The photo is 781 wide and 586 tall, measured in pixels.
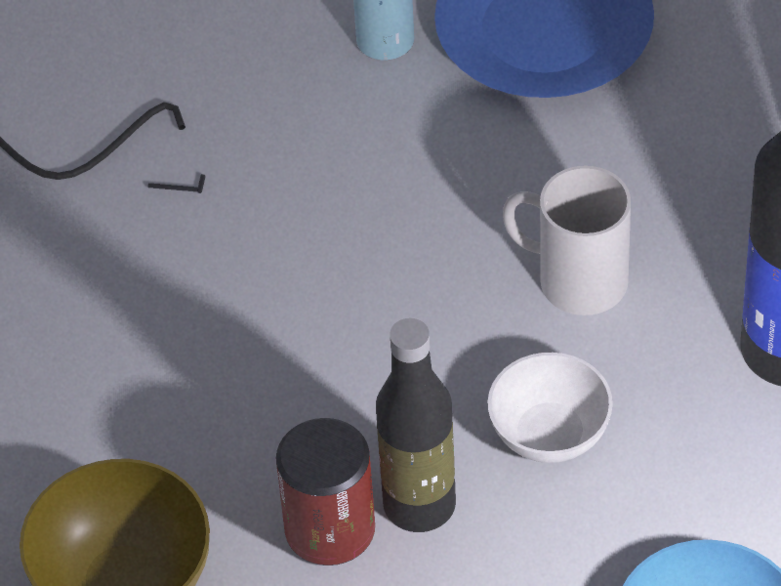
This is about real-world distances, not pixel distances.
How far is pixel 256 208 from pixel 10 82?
0.907ft

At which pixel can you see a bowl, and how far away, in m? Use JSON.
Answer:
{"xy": [550, 406], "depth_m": 2.635}

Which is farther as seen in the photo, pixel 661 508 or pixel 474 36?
pixel 474 36

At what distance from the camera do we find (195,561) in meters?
2.530

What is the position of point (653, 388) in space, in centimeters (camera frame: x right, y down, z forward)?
(22.1, 8.0, 264.8)

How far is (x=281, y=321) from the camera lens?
8.877 feet

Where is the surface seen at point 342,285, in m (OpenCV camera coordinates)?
(-0.042, -0.006, 2.727)

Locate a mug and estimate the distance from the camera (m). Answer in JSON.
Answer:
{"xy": [579, 238], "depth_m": 2.614}

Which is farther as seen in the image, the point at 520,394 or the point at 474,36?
the point at 474,36

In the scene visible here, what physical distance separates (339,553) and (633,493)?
0.248 meters

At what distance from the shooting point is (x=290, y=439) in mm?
2497

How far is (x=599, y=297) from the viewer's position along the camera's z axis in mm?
2680

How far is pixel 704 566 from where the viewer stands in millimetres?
2512

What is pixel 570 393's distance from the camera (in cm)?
263.3

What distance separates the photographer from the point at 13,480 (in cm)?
261.7

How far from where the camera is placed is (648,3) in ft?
9.466

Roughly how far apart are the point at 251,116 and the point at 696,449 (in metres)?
0.532

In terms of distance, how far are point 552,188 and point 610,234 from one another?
2.81 inches
